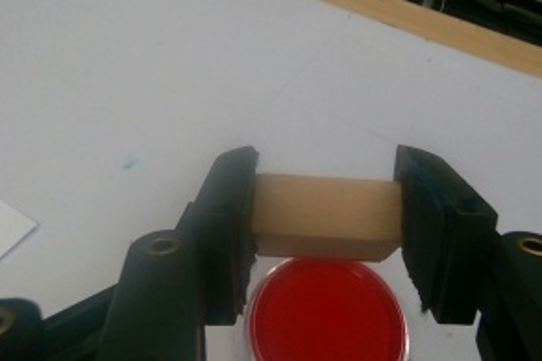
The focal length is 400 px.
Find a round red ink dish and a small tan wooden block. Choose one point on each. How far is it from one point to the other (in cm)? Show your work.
Round red ink dish: at (328, 336), depth ≈ 19.0 cm
Small tan wooden block: at (322, 217), depth ≈ 8.6 cm
Difference across the image ≈ 7.0 cm
Depth difference = 19.0 - 8.6 = 10.4 cm
Distance = √(difference across the image² + depth difference²) = √(7.0² + 10.4²) = 12.5 cm
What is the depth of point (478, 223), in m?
0.068
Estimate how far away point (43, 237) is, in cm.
22.7
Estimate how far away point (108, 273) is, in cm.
21.7
